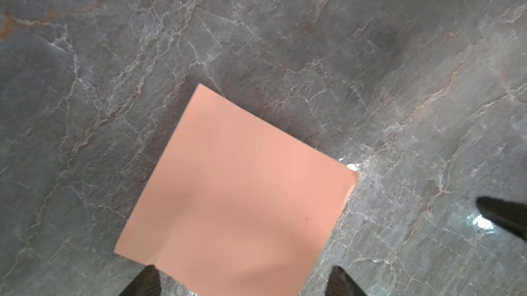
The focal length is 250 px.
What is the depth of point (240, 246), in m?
0.11
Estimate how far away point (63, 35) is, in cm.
10.3
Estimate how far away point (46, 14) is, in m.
0.10
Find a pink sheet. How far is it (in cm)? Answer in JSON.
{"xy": [242, 200], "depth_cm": 11.2}
